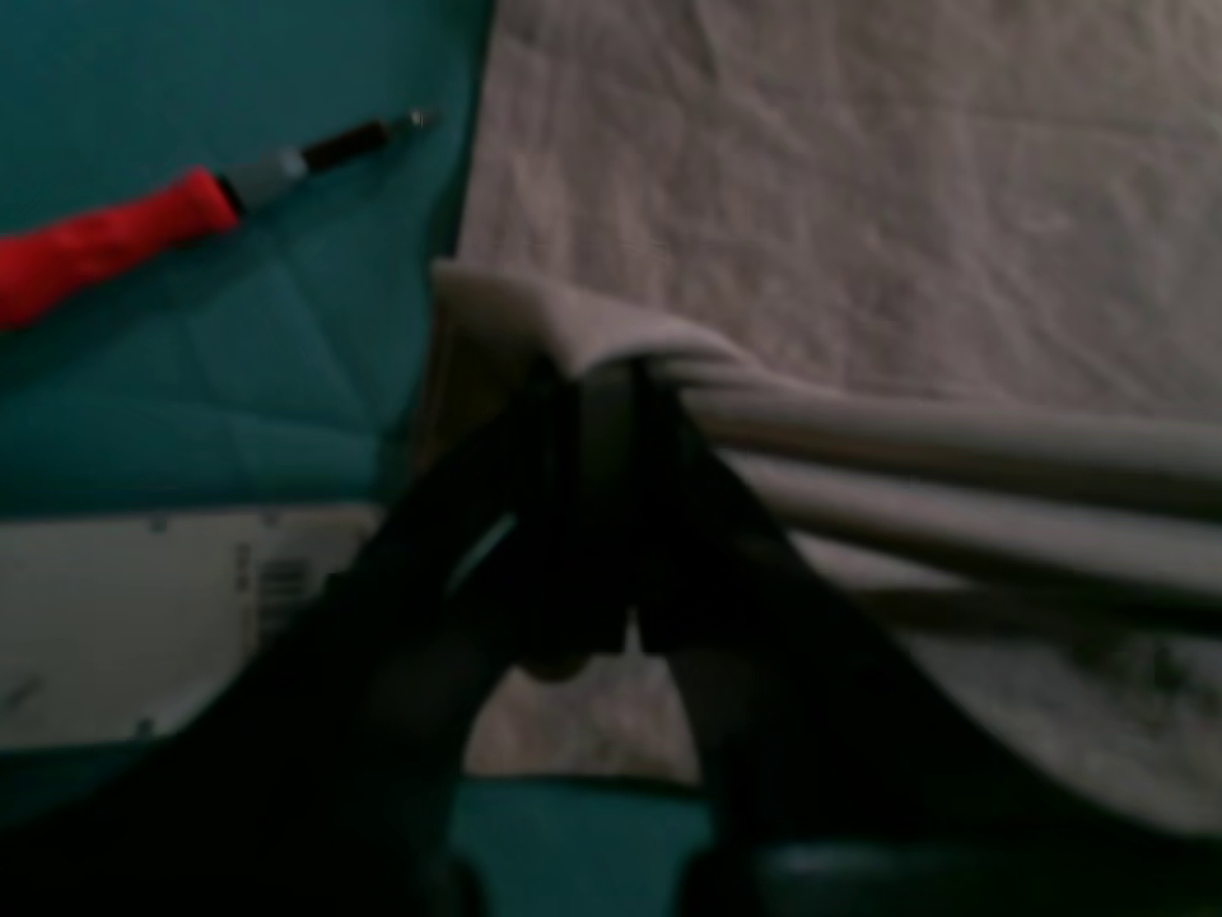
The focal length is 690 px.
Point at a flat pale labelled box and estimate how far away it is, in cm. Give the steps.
Position in the image: (50, 623)
Edge pixels: (76, 520), (89, 745)
Apparent size = √((89 − 76)² + (745 − 520)²) = 225 px
Physical size ≈ 4.6 cm
Depth = focal length × physical size / apparent size = 690 × 4.6 / 225 = 14.1 cm
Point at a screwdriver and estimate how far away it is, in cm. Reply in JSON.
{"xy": [63, 261], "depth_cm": 16.2}
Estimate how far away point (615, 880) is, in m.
0.15
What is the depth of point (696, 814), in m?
0.16
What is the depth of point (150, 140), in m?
0.18
